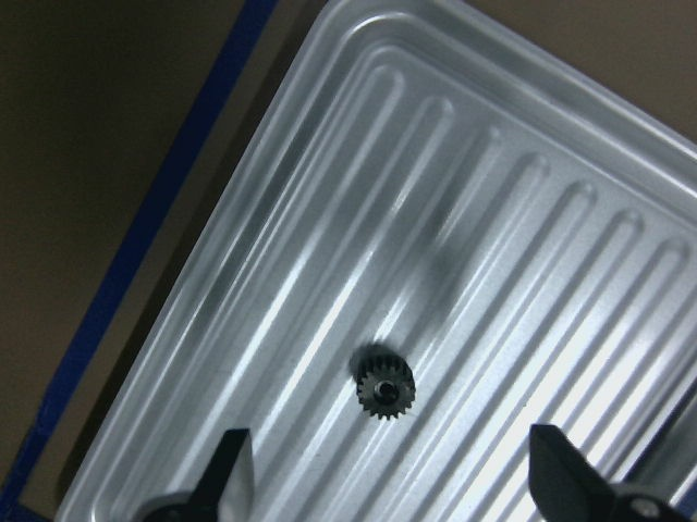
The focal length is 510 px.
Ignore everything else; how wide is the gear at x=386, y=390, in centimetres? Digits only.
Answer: 2.1
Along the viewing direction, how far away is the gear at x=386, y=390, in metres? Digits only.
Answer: 0.192
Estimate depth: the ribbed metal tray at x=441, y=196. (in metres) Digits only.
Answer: 0.187
